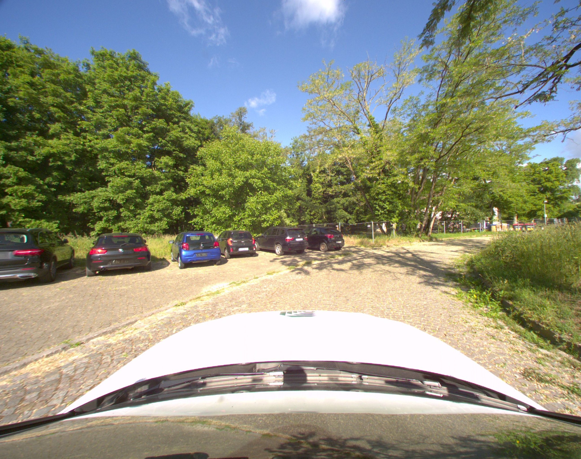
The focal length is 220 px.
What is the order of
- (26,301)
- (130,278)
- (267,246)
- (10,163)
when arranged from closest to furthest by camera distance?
(26,301) < (130,278) < (267,246) < (10,163)

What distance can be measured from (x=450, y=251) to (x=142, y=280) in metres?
15.6

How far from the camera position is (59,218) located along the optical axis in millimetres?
16330

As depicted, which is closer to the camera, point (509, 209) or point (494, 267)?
point (494, 267)

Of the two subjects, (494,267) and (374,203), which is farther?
(374,203)

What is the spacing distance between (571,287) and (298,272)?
20.5ft

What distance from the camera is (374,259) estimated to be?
1060cm

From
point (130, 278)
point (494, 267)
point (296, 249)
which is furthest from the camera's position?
point (296, 249)

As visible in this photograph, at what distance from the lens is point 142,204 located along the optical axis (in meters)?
22.7

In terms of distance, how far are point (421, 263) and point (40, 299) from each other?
11.9 m

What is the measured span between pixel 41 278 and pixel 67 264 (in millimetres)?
2384

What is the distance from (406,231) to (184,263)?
2009cm

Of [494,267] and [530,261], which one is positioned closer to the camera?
[530,261]

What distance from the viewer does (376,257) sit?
37.0 ft

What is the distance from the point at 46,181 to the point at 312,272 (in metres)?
23.2

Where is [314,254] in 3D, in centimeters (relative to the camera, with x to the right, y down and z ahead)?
(117, 156, 1283)

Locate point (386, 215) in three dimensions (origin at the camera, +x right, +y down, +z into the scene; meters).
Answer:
(8.51, -1.15, 20.05)

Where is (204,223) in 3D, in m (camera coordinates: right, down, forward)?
(-8.80, -0.46, 21.24)

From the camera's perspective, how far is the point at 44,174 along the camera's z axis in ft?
59.8

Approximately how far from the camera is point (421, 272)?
7378 millimetres

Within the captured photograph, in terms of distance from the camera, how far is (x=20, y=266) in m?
5.68

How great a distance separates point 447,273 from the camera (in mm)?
7107

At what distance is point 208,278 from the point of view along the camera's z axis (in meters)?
7.08
